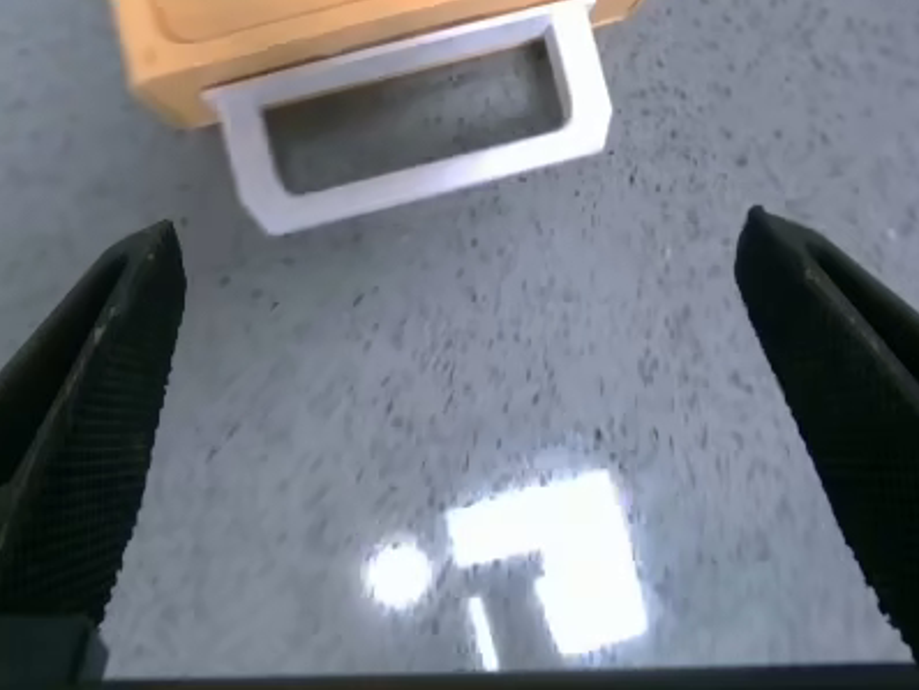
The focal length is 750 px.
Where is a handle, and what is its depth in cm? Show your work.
Position in the image: (289, 213)
Endpoints: (231, 165), (600, 72)
Apparent size = sqrt((600 - 231)^2 + (165 - 72)^2) = 381 px
True size ≈ 14.5 cm
Distance = focal length * true size / apparent size = 750 * 14.5 / 381 = 28.5 cm
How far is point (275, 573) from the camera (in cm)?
31.9
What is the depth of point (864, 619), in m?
0.32
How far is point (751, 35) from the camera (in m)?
0.33
